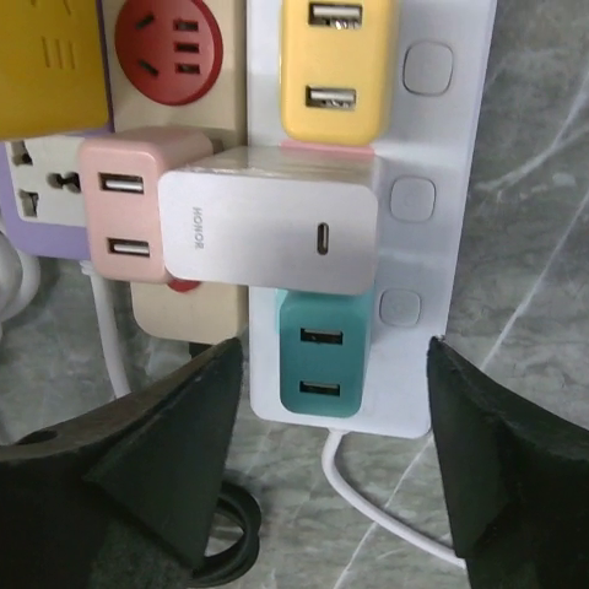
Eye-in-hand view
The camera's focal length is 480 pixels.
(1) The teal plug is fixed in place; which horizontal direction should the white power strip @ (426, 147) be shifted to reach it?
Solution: left
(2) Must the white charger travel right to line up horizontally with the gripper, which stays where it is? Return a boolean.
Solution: true
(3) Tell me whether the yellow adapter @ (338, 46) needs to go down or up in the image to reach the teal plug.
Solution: down
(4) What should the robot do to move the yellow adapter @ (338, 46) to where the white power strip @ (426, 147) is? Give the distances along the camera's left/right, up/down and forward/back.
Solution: right: 1.1 inches, down: 0.4 inches, forward: 1.9 inches
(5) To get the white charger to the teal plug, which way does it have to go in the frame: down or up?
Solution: down
